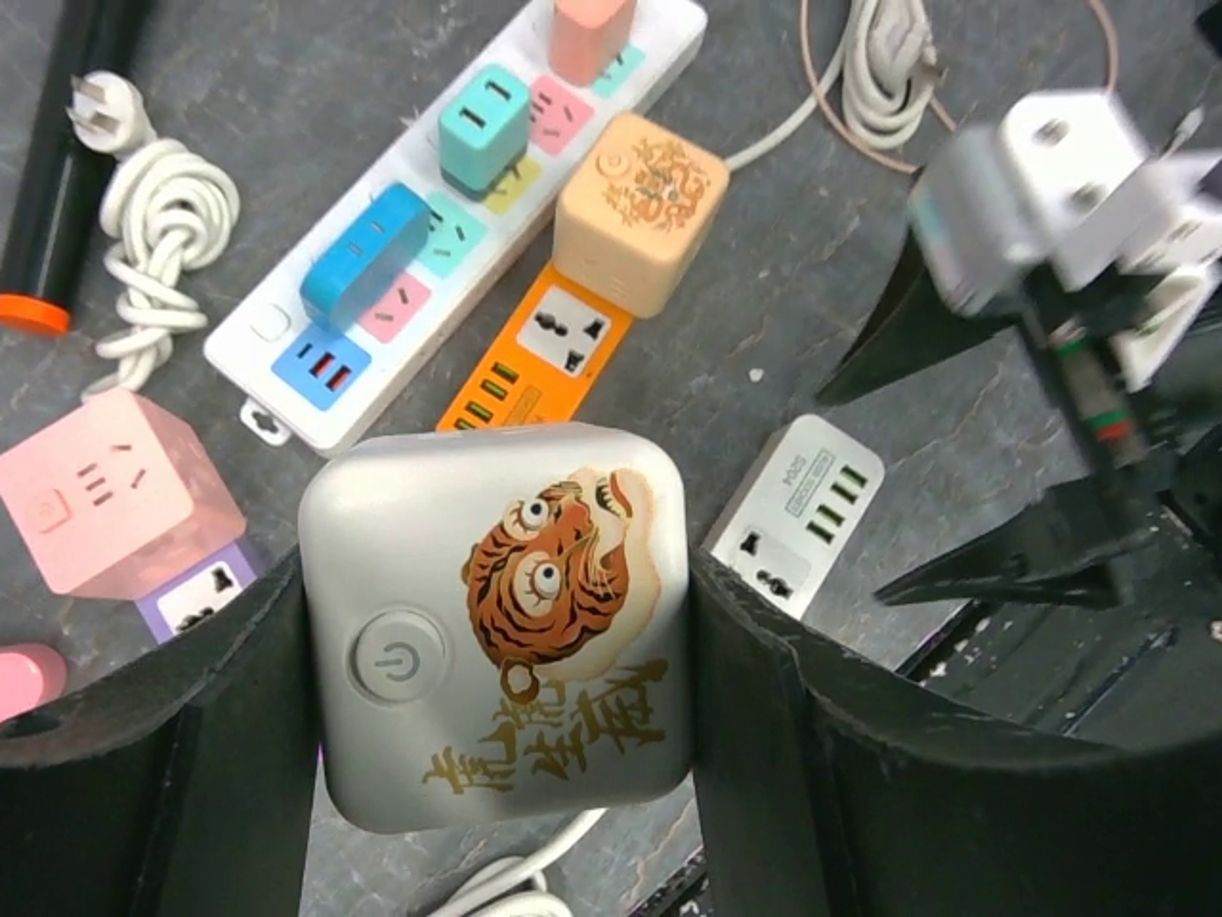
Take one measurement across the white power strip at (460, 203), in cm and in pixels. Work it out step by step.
True span ≈ 8.2 cm
Edge pixels: (395, 142), (515, 255)
Span in the image = √((515 − 395)² + (255 − 142)²) = 165 px
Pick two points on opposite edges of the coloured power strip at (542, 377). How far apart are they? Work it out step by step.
True span ≈ 4.7 cm
Edge pixels: (493, 345), (578, 402)
Span in the image = √((578 − 493)² + (402 − 345)²) = 102 px
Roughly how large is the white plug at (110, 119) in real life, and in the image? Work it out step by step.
True span ≈ 3.8 cm
Edge pixels: (94, 73), (122, 154)
Span in the image = √((122 − 94)² + (154 − 73)²) = 86 px
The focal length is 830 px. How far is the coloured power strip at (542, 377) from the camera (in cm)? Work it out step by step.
Distance from the camera = focal length × true span ÷ span in the image = 830 × 4.7 ÷ 102 = 38.2 cm
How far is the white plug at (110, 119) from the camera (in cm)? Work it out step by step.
Distance from the camera = focal length × true span ÷ span in the image = 830 × 3.8 ÷ 86 = 36.7 cm
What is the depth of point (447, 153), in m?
0.370
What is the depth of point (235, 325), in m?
0.379
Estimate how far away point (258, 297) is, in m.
0.383
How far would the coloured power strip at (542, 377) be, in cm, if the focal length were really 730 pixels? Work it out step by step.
Distance from the camera = focal length × true span ÷ span in the image = 730 × 4.7 ÷ 102 = 33.6 cm
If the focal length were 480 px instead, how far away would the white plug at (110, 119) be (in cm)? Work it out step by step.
Distance from the camera = focal length × true span ÷ span in the image = 480 × 3.8 ÷ 86 = 21.2 cm
